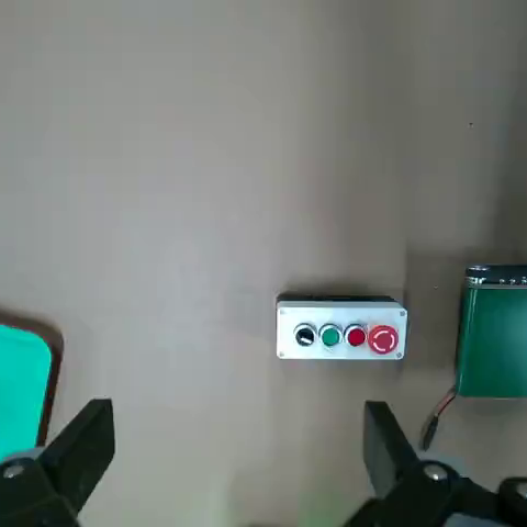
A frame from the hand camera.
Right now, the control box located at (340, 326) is four hundred seventeen millimetres from the gripper tips.
